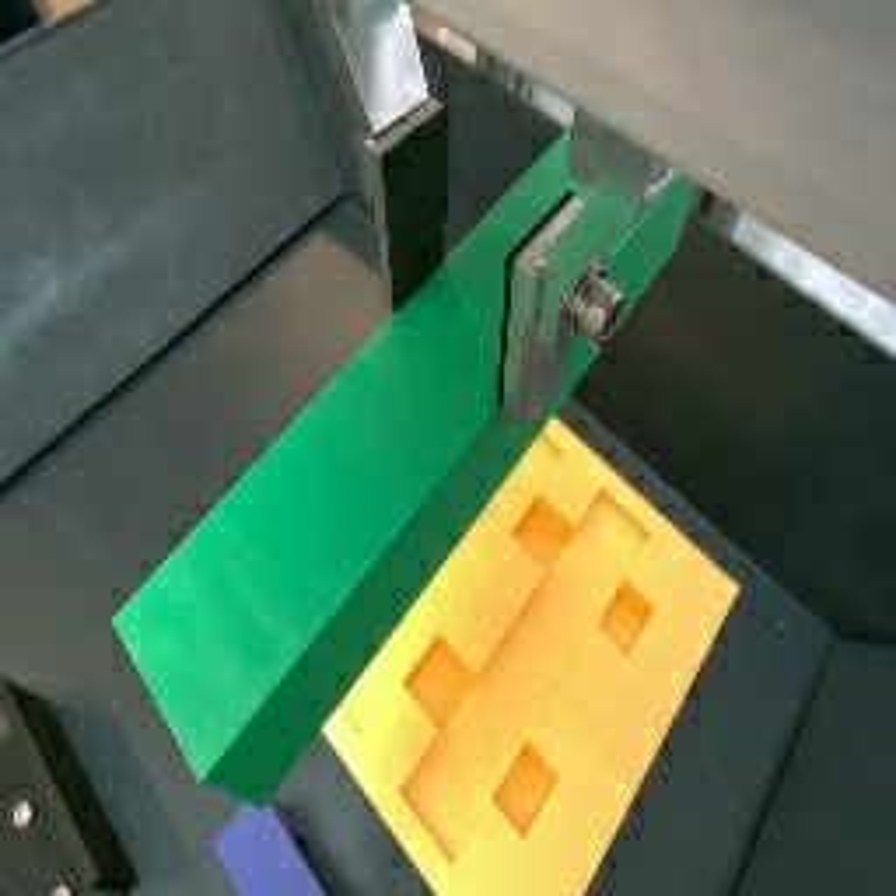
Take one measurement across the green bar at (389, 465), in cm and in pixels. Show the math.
Real span ≈ 4.8 cm
Edges: (311, 406), (467, 523)
Span in the image = √((467 − 311)² + (523 − 406)²) = 195 px
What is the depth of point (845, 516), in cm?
34.2
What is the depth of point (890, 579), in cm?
34.0
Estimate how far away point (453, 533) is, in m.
0.149
